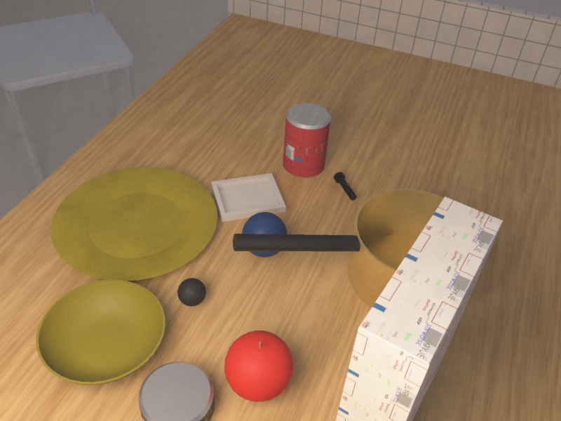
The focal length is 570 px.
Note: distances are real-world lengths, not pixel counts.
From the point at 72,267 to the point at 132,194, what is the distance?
168 millimetres

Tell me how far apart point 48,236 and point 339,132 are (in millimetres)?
551

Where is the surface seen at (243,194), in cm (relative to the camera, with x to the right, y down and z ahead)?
(-6.1, -2.7, 95.2)

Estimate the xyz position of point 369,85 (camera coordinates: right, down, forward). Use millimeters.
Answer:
(190, -267, 1230)

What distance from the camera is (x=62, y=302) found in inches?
28.96

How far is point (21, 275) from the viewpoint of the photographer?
0.808m

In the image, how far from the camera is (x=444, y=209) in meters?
0.559

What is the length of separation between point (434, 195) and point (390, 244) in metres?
0.104

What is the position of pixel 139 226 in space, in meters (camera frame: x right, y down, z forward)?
(-0.217, 0.025, 0.883)

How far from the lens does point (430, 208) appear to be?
0.850 metres

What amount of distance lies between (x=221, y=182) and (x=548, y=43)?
2.547ft

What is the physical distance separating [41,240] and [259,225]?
33.1 cm

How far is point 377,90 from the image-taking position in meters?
1.217

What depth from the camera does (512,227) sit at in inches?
36.64

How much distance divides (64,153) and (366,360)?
2.084 metres

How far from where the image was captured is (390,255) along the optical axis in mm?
866

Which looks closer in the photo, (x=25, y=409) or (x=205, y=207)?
(x=25, y=409)

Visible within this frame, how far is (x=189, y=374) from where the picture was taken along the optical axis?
670mm

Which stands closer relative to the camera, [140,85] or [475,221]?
[475,221]

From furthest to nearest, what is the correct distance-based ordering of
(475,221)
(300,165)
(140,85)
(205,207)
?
(140,85), (300,165), (205,207), (475,221)

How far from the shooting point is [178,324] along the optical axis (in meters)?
0.761

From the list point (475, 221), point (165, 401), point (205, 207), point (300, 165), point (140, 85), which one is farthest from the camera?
point (140, 85)

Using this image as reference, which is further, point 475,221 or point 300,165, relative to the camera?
point 300,165
